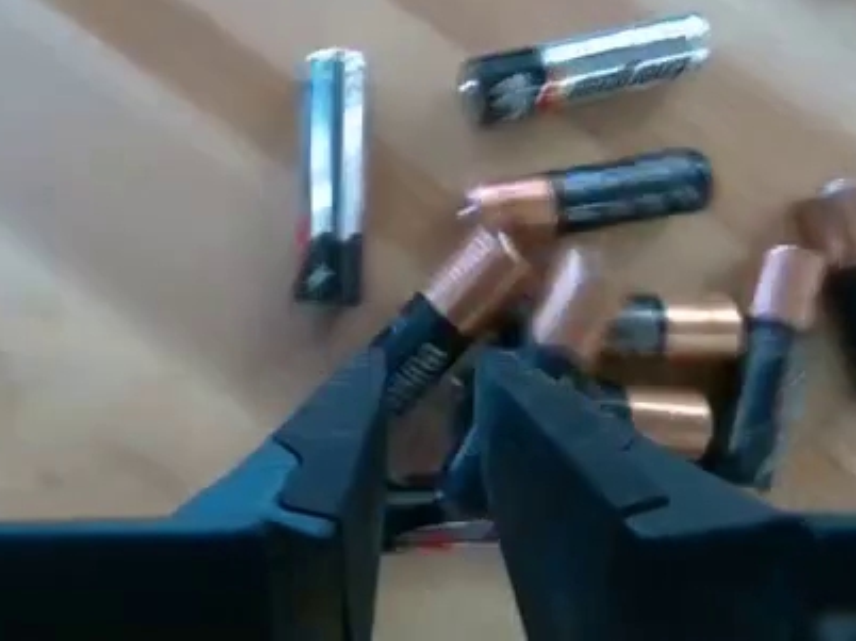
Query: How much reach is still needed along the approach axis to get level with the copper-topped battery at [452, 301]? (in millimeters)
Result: 27 millimeters
